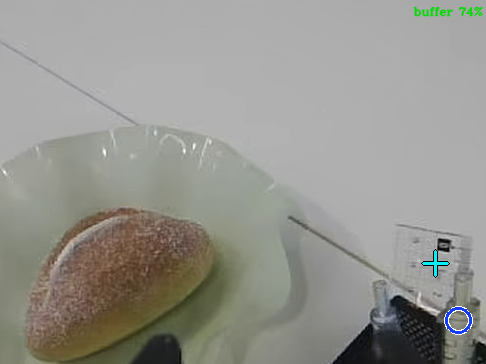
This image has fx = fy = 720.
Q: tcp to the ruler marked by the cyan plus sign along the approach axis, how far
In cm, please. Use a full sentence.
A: Looking down the gripper's axis, the fingertips are behind the ruler marked by the cyan plus sign by 14.0 centimeters.
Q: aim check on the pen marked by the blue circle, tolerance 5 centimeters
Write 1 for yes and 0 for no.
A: 0
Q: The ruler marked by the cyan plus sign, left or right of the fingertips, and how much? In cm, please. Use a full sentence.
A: In the left-right direction, the ruler marked by the cyan plus sign is displaced from the claw by 6.6 centimeters right.
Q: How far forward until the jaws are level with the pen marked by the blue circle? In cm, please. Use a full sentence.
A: Ignoring sideways offset, the pen marked by the blue circle is ahead of the fingertips along the gripper's pointing direction by 10.9 centimeters.
